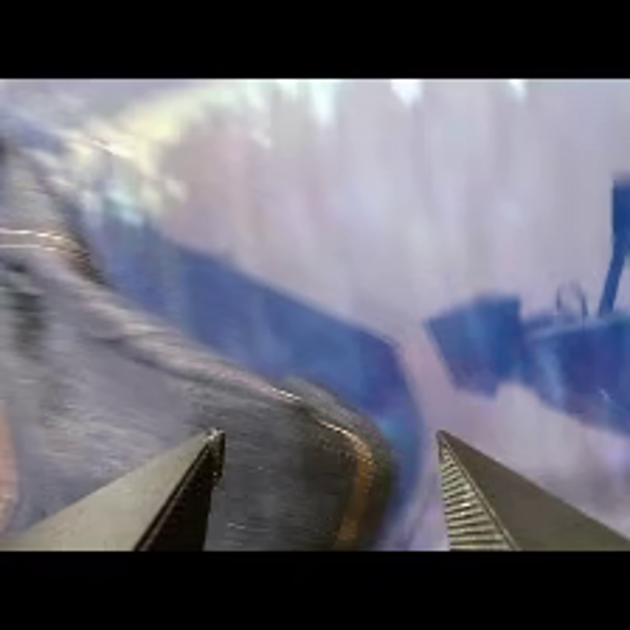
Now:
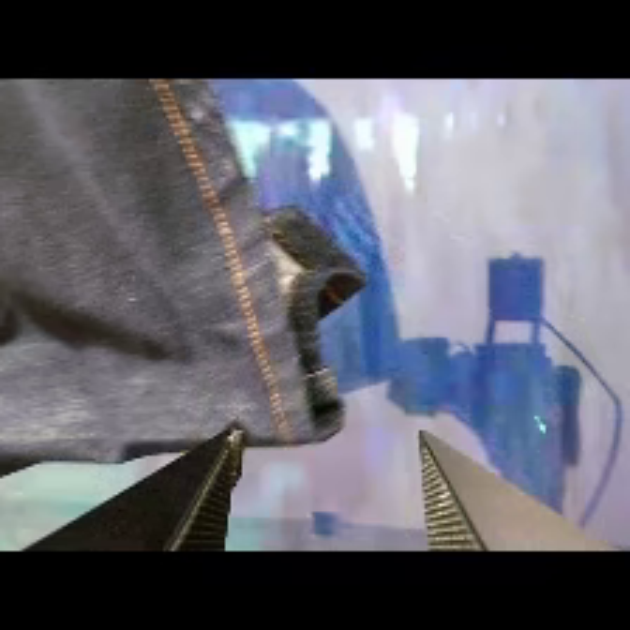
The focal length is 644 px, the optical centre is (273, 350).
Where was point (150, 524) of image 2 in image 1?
on the gripper
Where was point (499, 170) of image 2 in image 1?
out of view
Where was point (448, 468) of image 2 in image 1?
on the gripper
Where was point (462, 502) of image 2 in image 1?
on the gripper
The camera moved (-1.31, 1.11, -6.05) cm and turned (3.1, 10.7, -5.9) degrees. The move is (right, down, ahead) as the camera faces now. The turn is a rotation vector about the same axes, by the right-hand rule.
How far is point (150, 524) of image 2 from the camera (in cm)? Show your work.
Match in image 1: it moves with the camera, so can't triangulate
Estimated depth ≈ 11.0 cm
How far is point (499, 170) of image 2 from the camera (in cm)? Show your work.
Match in image 1: out of view, so can't triangulate
Estimated depth ≈ 26.7 cm
